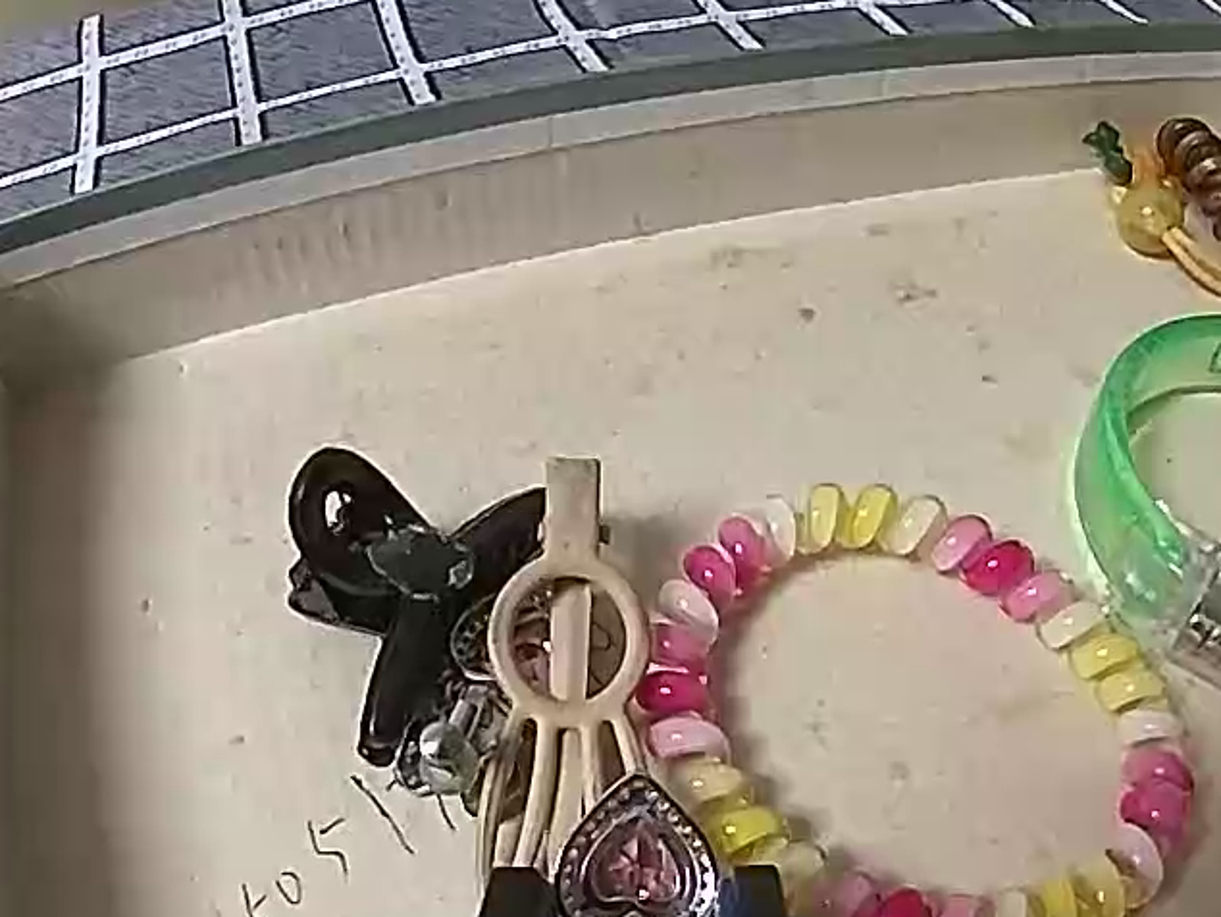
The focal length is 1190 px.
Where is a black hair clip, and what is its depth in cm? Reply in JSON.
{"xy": [376, 573], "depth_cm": 14.2}
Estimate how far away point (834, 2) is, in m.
0.28
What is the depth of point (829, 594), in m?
0.16
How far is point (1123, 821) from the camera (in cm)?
13.5
